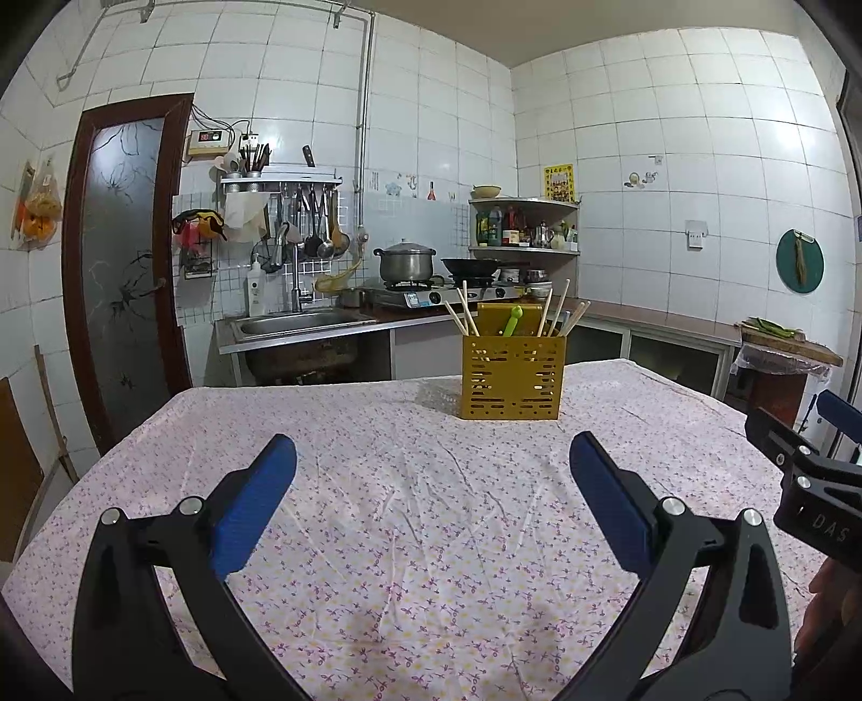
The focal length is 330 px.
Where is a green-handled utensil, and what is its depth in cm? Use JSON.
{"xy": [516, 310], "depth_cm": 50.6}
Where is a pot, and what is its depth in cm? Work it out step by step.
Location: (405, 261)
Opposite edges: (380, 262), (432, 259)
Apparent size = sqrt((432 - 380)^2 + (262 - 259)^2) = 52 px
Physical size: about 23.3 cm
Distance = focal length * physical size / apparent size = 330 * 23.3 / 52 = 147.9 cm
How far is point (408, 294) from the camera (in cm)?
131.4
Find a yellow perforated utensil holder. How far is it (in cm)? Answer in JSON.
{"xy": [510, 378], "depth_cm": 46.9}
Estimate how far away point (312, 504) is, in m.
0.294
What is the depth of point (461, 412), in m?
0.491
